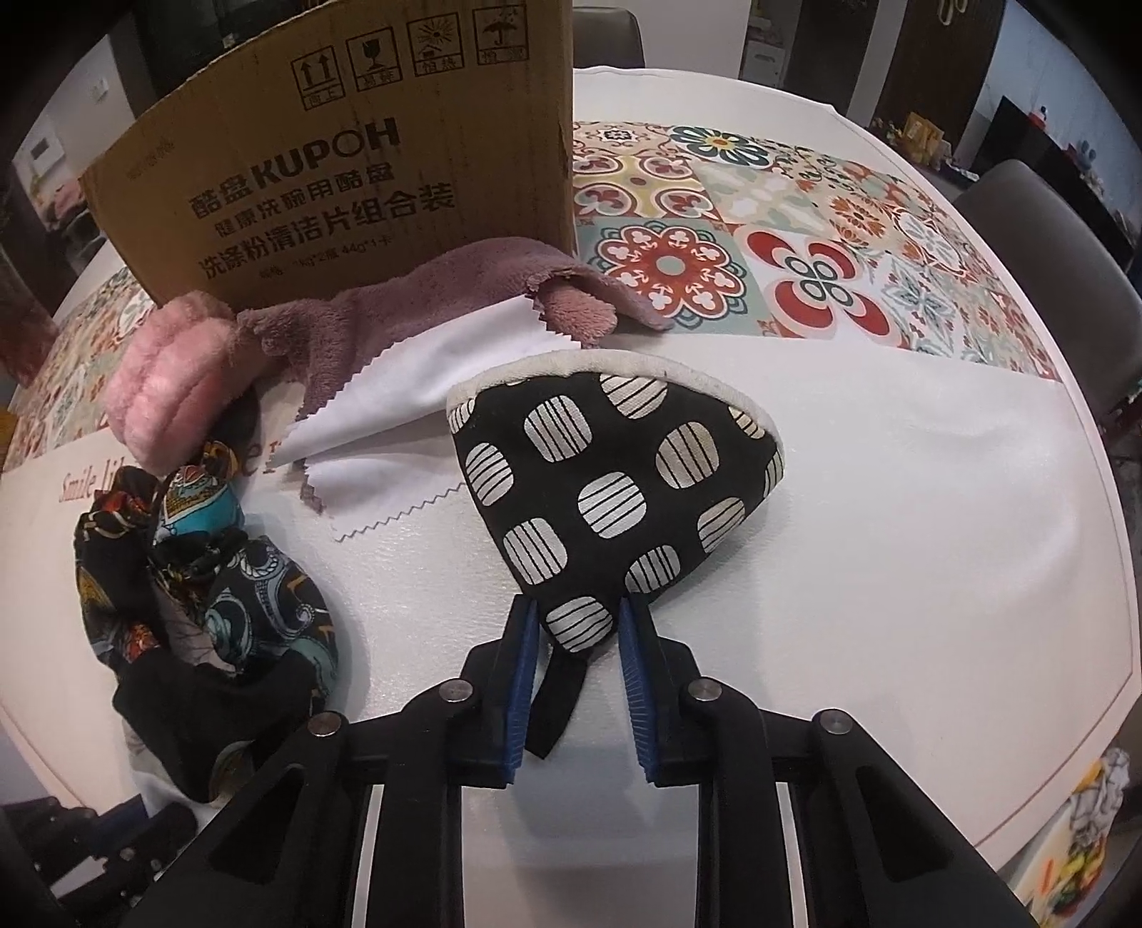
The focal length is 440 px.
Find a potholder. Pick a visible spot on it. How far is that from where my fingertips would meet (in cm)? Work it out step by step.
Where the fingertips would meet: pixel (581, 613), depth ≈ 12.9 cm
Potholder: pixel (608, 468), depth ≈ 11.5 cm
Ahead = object depth − fingertip depth = 11.5 − 12.9 = -1.4 cm
Right of the fingertips ≈ 0.7 cm
Down from the fingertips ≈ -4.3 cm
Straight-line distance = √(ahead² + right² + down²) = √((-1.4)² + 0.7² + (-4.3)²) = 4.6 cm
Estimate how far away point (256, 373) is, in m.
0.164
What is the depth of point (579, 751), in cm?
12.1
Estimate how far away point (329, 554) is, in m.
0.145
